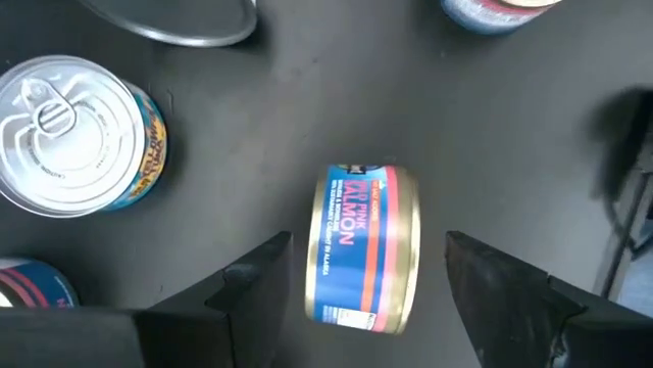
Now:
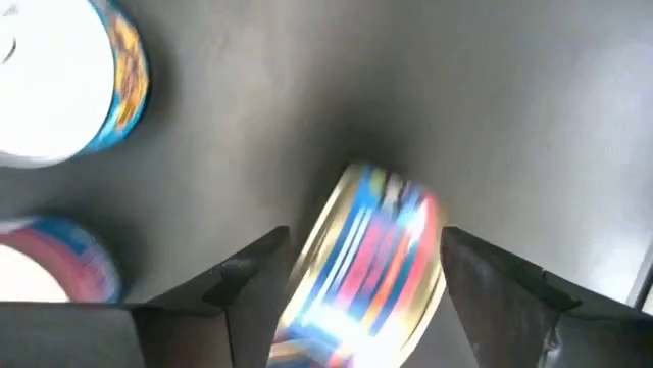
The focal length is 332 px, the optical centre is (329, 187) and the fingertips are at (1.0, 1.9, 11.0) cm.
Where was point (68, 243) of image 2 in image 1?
[45, 287]
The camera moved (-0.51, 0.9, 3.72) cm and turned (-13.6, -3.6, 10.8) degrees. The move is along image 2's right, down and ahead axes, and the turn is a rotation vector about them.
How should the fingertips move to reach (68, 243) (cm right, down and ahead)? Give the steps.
In image 1: (45, 287)
Lens distortion: small
Corrected for the turn = (45, 287) rotated by (13.6, 3.6, -10.8) degrees = (108, 247)
Disparity in x = 108 - 68 = 40 px
Pixels from centre = 108 - 329 = -221 px
Depth = (focal length * move right - pixels from centre * move ahead) / disparity = (332 * (-0.51) - (-221) * 3.72) / 40 = (-169.32 - (-822.12)) / 40 = 652.8 / 40 = 16.3 cm
Right of the camera: about -13.0 cm
Down from the camera: about 2.8 cm
Offset = (right, down, depth) - fingertips = (-13.0, 2.8, 16.3) - (1.0, 1.9, 11.0) = (-14.0, 0.9, 5.3) cm
Would closing now pinch that exact spot? no
